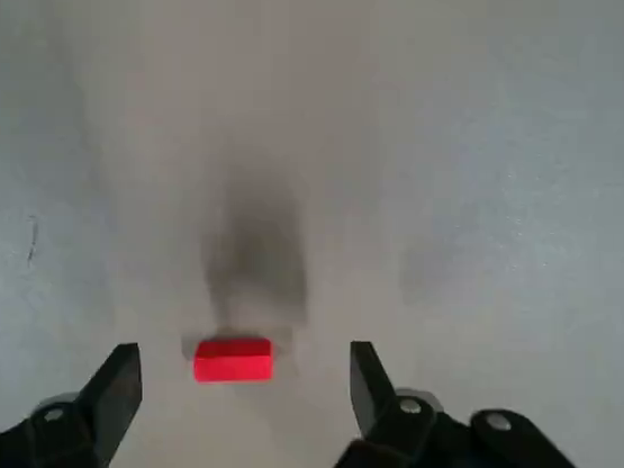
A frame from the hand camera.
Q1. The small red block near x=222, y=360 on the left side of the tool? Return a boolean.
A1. true

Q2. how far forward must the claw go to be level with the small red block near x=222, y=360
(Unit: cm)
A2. 1.7 centimeters ahead.

